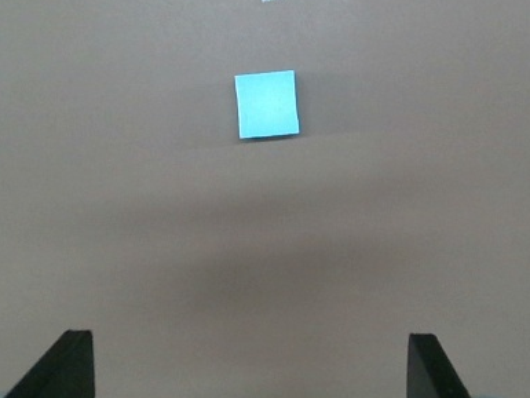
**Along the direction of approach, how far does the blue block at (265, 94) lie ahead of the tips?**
15.9 in

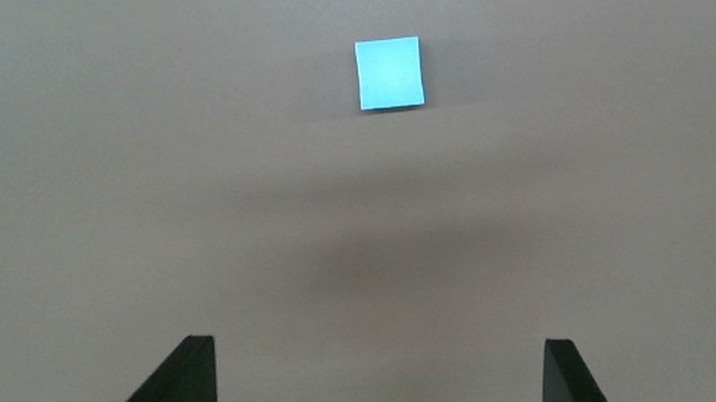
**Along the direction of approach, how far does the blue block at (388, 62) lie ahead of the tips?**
15.5 in

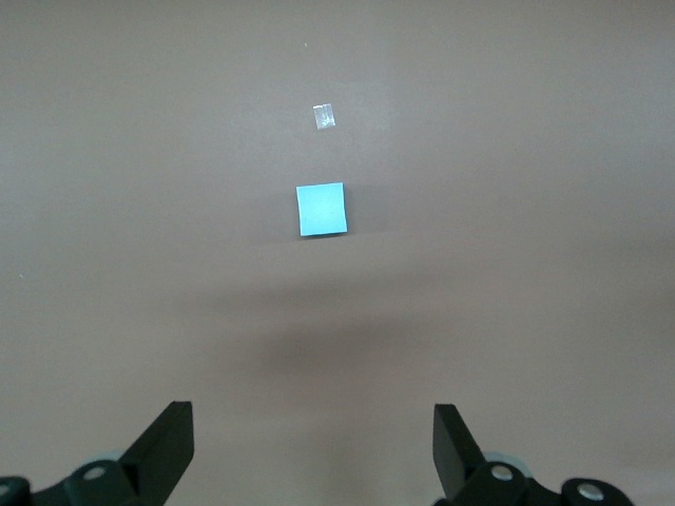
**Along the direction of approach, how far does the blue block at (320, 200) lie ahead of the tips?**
15.6 in

